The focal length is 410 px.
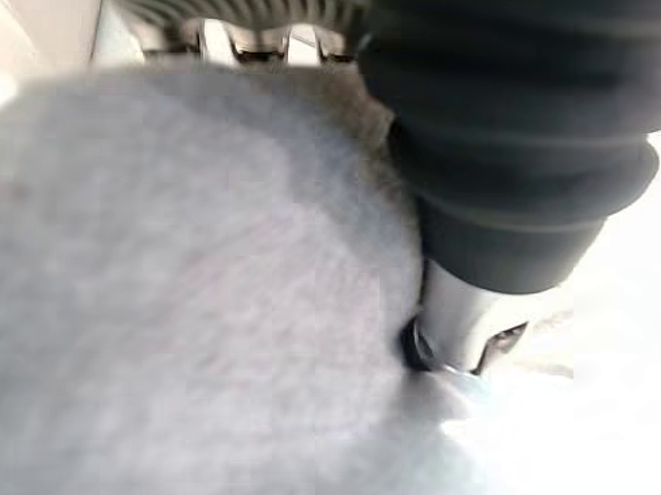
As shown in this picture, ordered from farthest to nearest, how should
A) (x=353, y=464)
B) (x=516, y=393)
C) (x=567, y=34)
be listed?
(x=516, y=393) → (x=353, y=464) → (x=567, y=34)

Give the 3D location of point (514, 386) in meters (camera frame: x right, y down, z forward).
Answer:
(0.053, 0.040, 0.117)

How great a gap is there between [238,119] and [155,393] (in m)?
0.050

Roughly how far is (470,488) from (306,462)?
1.26 inches

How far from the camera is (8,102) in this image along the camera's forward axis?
0.066 m

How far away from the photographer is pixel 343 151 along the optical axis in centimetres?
9.1

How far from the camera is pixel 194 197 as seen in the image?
6.9 centimetres

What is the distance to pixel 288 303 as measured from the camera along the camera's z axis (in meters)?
0.082

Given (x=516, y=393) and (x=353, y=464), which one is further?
(x=516, y=393)

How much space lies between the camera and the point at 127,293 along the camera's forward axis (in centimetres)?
6.8

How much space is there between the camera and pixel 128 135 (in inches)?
2.59

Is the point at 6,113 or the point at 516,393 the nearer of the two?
the point at 6,113

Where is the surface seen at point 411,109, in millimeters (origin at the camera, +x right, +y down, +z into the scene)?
(13, -22, 65)

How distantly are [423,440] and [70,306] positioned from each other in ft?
0.231

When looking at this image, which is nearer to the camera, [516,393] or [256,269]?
[256,269]

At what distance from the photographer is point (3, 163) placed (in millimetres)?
61

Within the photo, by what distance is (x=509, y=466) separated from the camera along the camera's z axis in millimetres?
83

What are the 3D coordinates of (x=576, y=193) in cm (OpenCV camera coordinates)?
(3.8, -0.8, 6.3)

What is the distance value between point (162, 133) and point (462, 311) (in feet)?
0.221

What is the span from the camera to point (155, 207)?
6.7 cm

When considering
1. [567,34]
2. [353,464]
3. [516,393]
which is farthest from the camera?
[516,393]

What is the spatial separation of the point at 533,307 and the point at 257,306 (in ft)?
0.182

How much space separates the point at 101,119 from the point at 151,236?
0.065ft
